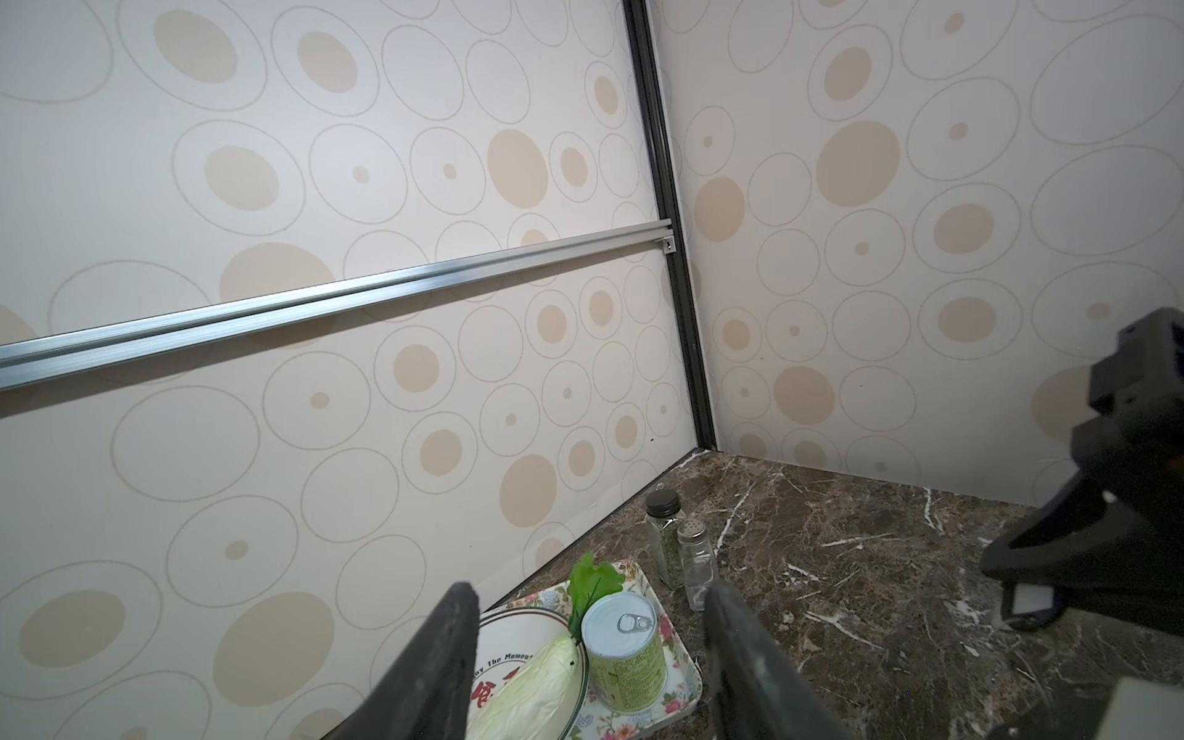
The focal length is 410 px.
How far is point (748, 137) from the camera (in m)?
0.69
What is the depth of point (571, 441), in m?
0.70
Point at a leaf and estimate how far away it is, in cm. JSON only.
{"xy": [598, 581], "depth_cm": 43.8}
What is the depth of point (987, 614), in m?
0.39
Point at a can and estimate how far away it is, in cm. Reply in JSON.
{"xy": [622, 643], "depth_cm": 38.3}
